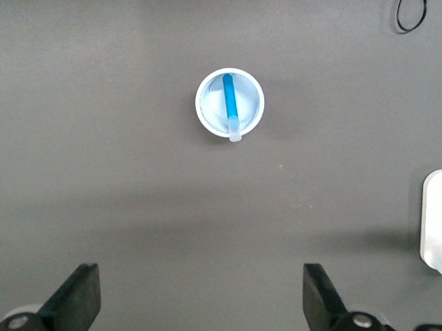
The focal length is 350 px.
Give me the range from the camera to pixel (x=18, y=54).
556 mm.
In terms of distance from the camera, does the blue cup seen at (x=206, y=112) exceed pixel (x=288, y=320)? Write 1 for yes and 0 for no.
0
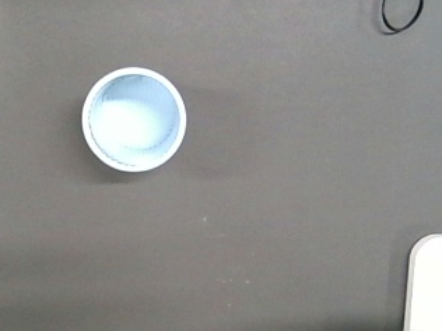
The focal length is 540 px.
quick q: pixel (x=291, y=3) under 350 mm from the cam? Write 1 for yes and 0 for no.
0
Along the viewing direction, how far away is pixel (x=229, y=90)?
574 mm.
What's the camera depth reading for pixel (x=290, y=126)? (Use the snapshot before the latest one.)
555 mm.
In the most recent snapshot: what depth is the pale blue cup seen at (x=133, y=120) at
555 mm.
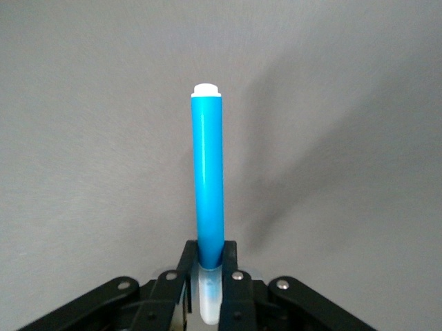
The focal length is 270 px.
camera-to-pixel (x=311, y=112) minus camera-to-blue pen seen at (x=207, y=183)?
59 mm.
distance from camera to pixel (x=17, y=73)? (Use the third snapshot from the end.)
564 mm.
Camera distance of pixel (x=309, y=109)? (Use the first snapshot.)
547 mm.
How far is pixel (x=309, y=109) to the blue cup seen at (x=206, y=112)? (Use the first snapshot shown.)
166 mm.
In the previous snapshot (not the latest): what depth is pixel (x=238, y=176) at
589 mm.
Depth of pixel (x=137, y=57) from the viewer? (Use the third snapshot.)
192 mm.
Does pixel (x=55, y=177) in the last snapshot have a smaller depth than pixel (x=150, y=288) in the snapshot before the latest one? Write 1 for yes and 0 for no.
1
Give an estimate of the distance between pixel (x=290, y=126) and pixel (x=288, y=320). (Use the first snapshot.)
355 mm.
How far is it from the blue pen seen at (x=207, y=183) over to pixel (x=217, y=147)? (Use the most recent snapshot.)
19 mm.
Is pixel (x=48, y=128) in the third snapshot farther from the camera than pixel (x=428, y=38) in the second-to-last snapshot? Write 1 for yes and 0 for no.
0
